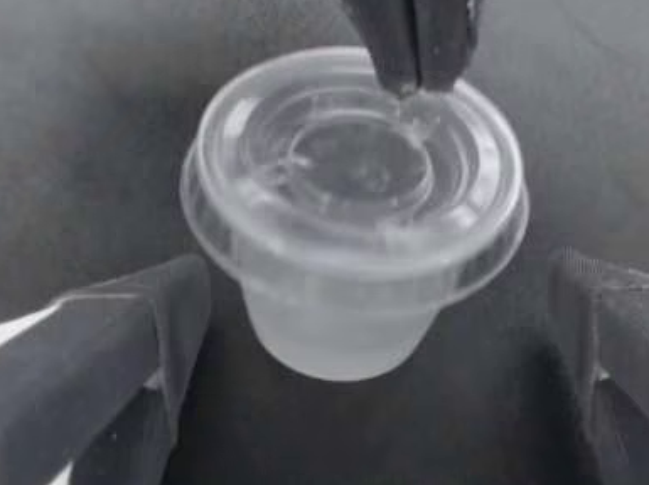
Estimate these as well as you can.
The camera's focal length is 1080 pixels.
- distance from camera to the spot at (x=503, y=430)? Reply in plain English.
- Looks like 0.156 metres.
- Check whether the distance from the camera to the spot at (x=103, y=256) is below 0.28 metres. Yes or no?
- yes
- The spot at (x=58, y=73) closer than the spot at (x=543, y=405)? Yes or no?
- no
